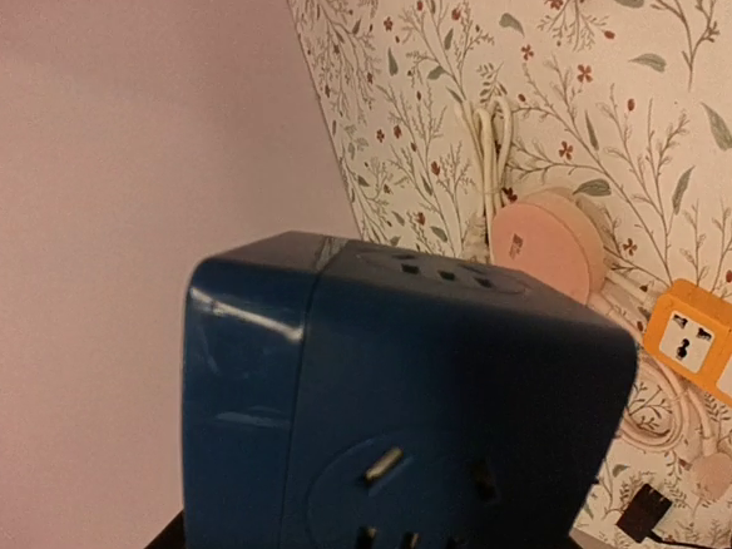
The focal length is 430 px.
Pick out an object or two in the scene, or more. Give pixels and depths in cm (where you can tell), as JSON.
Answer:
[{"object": "orange strip", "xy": [716, 355], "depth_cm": 20.0}, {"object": "pink disc", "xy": [542, 240], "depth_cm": 29.7}, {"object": "white cord", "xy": [489, 146]}, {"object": "blue cube", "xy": [402, 409], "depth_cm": 4.8}]

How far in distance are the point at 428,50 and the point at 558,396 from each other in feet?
1.35

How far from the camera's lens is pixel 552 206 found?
284mm

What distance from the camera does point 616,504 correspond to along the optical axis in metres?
0.34

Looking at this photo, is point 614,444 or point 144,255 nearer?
point 614,444

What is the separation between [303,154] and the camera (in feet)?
2.04

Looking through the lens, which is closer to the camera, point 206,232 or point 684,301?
point 684,301

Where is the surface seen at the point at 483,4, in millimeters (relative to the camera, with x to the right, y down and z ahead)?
(99, -227, 301)

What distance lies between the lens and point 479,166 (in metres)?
0.37

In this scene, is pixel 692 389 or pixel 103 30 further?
pixel 103 30

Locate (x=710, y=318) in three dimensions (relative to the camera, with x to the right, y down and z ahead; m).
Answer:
(0.208, 0.027, 0.200)

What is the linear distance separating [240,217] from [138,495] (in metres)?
0.44

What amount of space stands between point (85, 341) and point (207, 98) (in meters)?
0.38

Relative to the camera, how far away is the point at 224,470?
5.1 centimetres

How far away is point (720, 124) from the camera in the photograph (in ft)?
0.59

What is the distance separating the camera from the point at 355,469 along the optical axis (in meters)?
0.05

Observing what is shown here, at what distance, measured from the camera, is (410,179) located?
49.2 centimetres

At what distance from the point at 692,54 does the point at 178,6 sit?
2.153 ft
